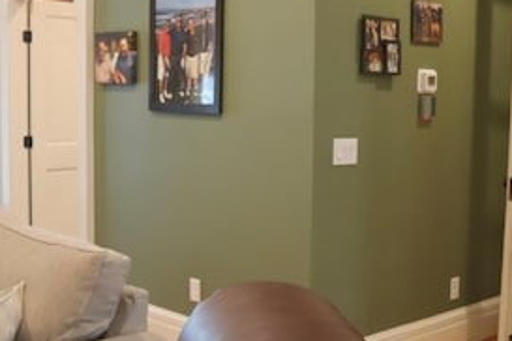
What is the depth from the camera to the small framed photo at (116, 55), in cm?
458.6
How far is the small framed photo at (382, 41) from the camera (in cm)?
382.2
